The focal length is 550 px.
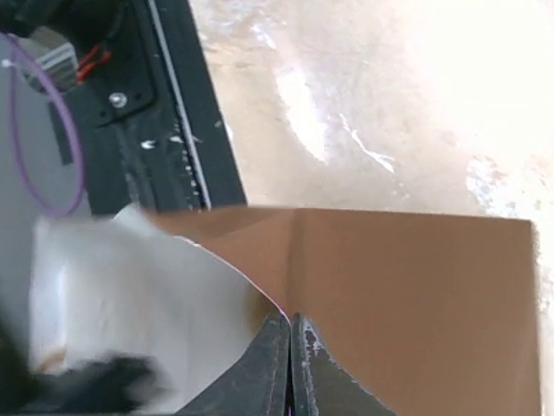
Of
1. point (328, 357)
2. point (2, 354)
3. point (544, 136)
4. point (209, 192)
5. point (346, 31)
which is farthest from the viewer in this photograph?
point (209, 192)

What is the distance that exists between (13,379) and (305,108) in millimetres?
359

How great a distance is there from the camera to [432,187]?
41.5cm

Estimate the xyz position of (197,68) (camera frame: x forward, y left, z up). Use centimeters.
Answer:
(50.1, 7.0, 12.3)

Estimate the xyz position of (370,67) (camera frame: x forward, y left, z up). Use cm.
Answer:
(44.2, -7.5, 11.1)

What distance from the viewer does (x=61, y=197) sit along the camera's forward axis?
535 mm

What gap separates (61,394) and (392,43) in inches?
14.80

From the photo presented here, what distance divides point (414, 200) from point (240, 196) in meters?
0.148

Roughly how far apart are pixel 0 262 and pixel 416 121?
1.402ft

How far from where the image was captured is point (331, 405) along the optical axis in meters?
0.081

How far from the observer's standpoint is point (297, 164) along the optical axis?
1.500 ft

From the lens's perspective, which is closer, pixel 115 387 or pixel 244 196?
pixel 115 387

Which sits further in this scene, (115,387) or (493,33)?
(493,33)

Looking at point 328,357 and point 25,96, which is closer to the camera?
point 328,357

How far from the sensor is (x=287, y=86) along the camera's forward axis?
46.7 centimetres

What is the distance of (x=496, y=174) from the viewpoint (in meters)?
0.399

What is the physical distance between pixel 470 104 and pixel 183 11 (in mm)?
269

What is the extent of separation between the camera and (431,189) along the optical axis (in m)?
0.415

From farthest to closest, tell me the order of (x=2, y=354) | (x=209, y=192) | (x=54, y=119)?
(x=54, y=119) > (x=209, y=192) > (x=2, y=354)

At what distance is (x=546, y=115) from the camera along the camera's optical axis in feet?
1.281

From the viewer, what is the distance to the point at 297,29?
46.9 cm

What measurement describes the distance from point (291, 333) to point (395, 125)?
33.2 centimetres

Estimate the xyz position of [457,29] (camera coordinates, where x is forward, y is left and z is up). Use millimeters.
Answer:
(420, -137, 134)
